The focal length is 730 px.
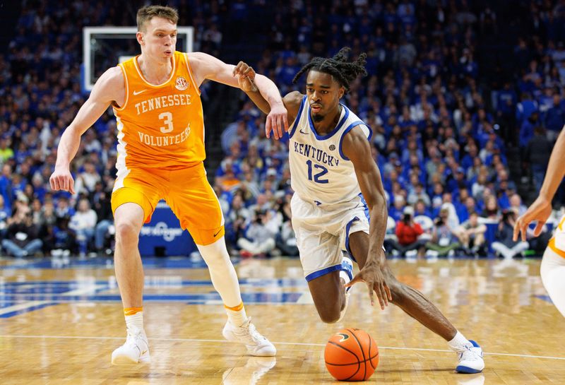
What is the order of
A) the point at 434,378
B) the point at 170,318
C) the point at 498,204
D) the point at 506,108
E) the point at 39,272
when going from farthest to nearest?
the point at 506,108 > the point at 498,204 > the point at 39,272 > the point at 170,318 > the point at 434,378

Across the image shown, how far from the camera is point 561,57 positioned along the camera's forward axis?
766 inches

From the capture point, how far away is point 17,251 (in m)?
15.4

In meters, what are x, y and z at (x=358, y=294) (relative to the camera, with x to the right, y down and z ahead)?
(0.93, 1.26, 8.95)

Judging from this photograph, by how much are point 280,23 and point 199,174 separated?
55.7ft

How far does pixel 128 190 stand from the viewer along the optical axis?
16.0 feet

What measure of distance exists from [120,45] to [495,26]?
1153 cm

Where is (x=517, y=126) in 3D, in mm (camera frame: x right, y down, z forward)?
(5881, -1645, 18250)

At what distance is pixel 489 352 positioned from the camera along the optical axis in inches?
208

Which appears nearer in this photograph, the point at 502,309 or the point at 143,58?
the point at 143,58

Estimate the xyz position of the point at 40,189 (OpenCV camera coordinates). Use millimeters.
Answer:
(-5550, -65, 16719)

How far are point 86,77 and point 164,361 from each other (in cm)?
1103

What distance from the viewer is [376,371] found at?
4.69m

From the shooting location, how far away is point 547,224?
14492mm

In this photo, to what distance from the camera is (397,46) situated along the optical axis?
20156mm

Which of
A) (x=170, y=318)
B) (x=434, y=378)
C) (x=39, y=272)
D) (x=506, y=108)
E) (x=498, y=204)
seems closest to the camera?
(x=434, y=378)

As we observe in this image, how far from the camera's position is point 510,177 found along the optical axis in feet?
58.6

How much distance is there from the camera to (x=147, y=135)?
16.5 ft

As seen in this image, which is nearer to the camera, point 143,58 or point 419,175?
point 143,58

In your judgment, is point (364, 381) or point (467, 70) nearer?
point (364, 381)

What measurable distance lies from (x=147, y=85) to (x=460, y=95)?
48.3 ft

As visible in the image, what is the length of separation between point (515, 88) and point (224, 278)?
1570cm

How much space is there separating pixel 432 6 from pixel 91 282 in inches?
569
